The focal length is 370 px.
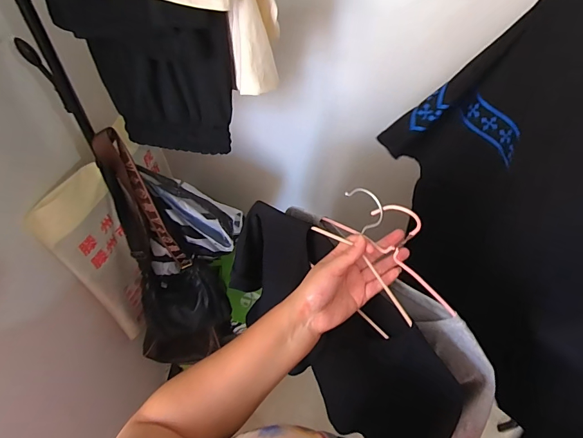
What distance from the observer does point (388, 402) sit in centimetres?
72.7

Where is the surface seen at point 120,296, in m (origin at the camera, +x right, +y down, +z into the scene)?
(-0.398, 0.180, 0.863)

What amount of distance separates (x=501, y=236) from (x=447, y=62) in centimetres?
36.9

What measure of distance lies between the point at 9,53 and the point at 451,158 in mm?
722

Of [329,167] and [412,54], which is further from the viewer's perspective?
[329,167]

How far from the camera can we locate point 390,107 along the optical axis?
811 mm

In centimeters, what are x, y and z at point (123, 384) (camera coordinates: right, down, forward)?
(-42.8, 42.3, 95.0)

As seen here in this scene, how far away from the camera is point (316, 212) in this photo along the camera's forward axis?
1.092 meters

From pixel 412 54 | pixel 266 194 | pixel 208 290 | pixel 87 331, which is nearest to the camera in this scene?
pixel 412 54

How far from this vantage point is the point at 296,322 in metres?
0.440

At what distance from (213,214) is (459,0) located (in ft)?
2.046

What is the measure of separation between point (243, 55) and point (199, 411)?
0.439m

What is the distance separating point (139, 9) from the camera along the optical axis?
17.81 inches

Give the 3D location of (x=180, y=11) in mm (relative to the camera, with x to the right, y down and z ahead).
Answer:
(-130, -242, 436)

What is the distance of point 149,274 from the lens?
89.2cm

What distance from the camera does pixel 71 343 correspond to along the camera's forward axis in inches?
31.56

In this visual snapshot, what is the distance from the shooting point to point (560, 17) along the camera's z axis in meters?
0.476

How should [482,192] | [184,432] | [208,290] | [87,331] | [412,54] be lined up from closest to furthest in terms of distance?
1. [184,432]
2. [482,192]
3. [412,54]
4. [87,331]
5. [208,290]

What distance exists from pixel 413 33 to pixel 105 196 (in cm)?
66.6

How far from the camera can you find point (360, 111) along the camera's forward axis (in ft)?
2.710

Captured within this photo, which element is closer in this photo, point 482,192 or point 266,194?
point 482,192

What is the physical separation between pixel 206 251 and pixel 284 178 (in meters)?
0.316

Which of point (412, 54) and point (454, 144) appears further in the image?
point (412, 54)
